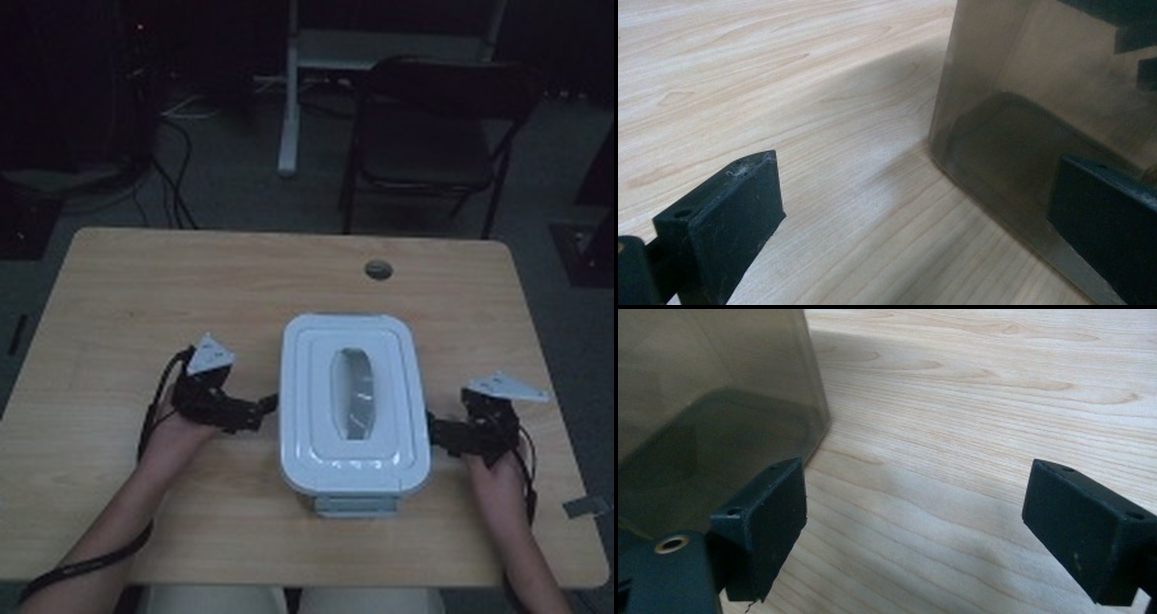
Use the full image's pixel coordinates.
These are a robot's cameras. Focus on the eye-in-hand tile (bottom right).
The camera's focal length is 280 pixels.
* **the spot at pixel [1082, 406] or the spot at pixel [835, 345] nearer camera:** The spot at pixel [1082, 406]
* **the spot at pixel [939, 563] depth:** 117 millimeters
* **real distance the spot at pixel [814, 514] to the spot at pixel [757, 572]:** 76 millimeters
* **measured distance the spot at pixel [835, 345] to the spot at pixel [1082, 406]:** 187 millimeters
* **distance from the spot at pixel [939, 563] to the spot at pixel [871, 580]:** 29 millimeters
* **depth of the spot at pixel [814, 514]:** 139 millimeters
